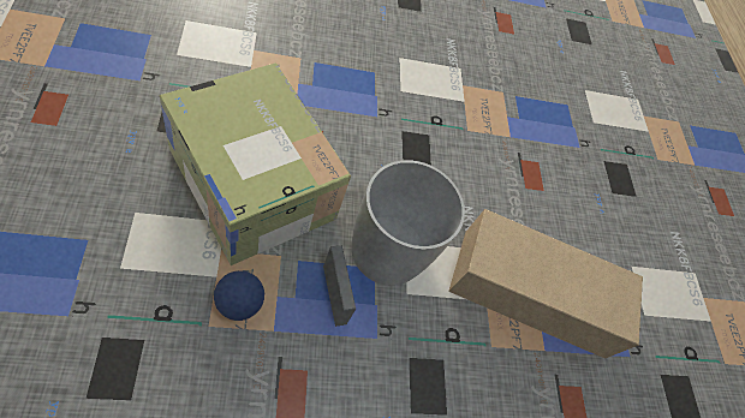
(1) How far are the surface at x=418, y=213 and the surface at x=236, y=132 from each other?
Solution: 19 centimeters
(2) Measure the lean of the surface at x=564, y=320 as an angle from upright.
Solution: 1 deg
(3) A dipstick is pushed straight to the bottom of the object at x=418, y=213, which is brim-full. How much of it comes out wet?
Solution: 9 centimeters
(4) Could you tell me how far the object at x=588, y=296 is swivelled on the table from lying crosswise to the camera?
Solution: 19 deg
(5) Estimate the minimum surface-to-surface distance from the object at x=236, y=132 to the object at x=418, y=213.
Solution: 2 centimeters
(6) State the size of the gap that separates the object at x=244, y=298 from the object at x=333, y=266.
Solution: 6 centimeters
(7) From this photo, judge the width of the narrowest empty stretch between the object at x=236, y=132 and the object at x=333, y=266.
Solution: 4 centimeters
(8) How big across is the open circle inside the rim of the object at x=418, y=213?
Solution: 8 centimeters
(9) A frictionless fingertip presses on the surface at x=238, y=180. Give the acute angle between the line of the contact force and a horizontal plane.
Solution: 90 deg
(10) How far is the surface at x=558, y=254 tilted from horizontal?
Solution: 0 deg
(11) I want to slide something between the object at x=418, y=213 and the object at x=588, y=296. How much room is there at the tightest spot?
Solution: 3 centimeters
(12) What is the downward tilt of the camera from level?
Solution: 57 deg
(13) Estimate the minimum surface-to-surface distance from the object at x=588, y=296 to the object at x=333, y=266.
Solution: 11 centimeters
